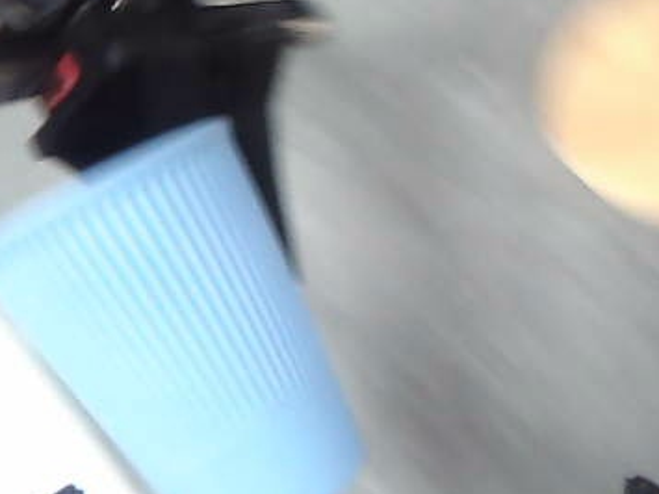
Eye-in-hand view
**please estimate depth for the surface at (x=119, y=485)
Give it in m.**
0.43 m.

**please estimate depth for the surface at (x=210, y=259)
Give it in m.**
0.20 m.

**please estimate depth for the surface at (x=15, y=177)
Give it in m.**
0.58 m.

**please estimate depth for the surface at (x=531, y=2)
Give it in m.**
0.51 m.

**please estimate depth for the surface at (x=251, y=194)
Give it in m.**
0.21 m.

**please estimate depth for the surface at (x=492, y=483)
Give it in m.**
0.37 m.

